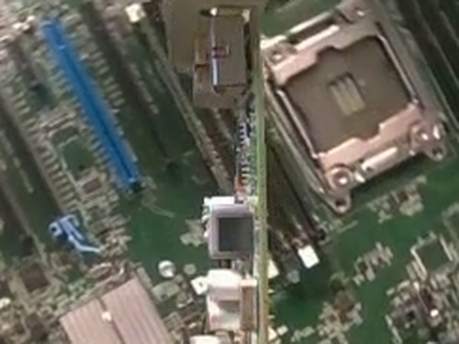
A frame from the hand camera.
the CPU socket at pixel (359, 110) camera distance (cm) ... 37
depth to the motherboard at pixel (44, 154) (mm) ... 374
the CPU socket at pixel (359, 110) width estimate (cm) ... 8
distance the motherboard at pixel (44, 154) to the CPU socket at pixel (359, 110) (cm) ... 16
